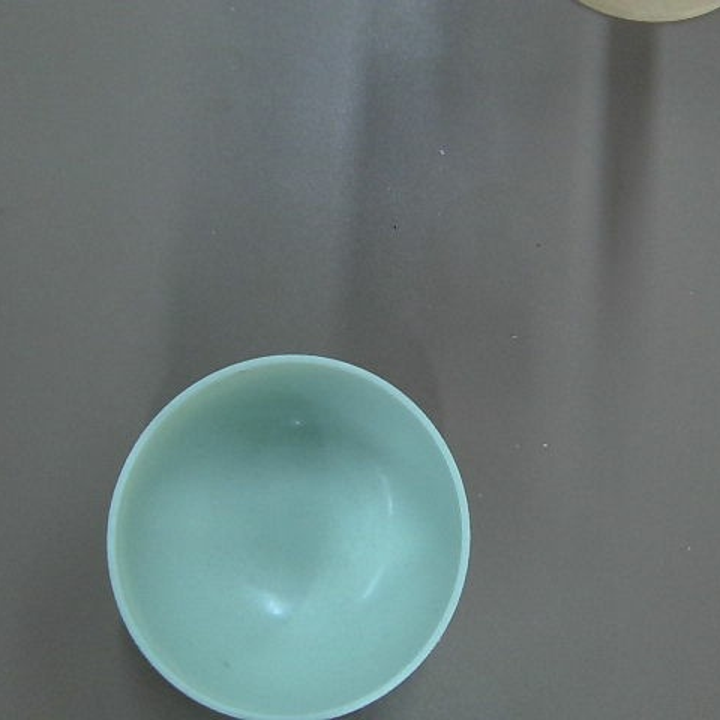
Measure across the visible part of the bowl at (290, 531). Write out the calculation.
Physical span ≈ 13.4 cm
Opposite edges: (108, 537), (468, 537)
Apparent span = 468 − 108 = 360 px
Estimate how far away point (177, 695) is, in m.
0.30
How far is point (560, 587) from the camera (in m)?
0.32
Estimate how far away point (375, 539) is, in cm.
31.0
